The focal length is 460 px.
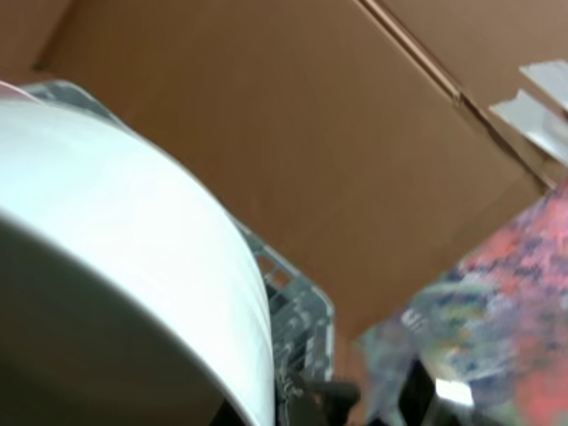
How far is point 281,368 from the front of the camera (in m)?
0.624

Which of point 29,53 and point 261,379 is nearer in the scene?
point 261,379

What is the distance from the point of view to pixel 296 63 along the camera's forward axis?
2.507ft

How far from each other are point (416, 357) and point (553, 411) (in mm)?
278

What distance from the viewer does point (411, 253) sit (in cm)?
82.1

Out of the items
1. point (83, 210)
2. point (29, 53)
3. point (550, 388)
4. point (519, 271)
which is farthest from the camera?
point (550, 388)

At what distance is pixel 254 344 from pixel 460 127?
2.435ft

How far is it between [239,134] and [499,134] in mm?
425

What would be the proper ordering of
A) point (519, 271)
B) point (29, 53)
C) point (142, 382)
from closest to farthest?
point (142, 382), point (29, 53), point (519, 271)

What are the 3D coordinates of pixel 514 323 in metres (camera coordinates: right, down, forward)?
(0.419, 0.200, 0.840)

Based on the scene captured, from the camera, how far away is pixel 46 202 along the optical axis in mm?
64

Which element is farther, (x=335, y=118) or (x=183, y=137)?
(x=183, y=137)

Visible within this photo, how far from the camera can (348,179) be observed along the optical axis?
80.3 centimetres

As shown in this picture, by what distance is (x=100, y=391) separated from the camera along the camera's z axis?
0.445 ft

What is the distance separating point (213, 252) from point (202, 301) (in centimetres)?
1.4

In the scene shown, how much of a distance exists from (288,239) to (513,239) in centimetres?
38.8

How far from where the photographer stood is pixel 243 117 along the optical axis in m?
0.804

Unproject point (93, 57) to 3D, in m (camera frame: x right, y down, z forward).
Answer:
(-0.341, -0.277, 0.819)

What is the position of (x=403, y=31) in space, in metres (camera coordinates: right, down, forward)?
(0.184, -0.278, 0.722)

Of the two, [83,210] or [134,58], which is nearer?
[83,210]

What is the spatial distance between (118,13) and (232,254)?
32.65 inches

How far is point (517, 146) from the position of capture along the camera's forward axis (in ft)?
2.428

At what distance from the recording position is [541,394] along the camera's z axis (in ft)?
2.858
